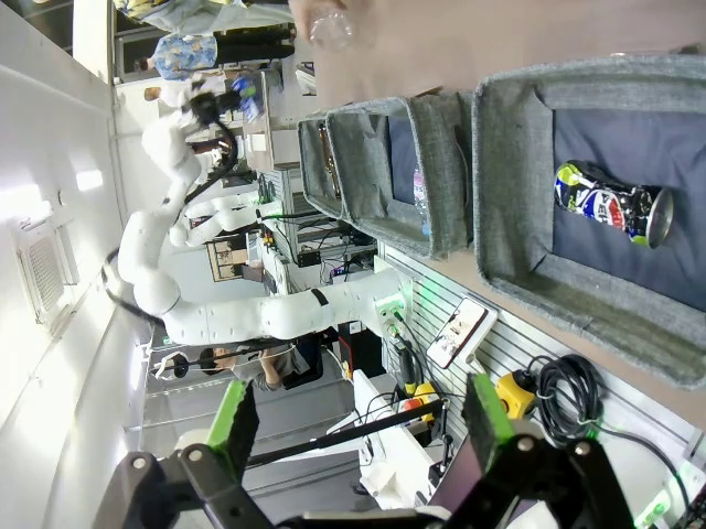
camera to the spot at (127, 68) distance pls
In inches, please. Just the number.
170.4

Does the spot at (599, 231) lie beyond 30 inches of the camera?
no

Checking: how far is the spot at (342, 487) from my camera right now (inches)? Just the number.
130.7

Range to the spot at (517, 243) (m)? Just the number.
0.423

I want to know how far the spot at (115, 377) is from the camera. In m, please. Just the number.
3.559

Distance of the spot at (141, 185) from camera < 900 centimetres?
yes

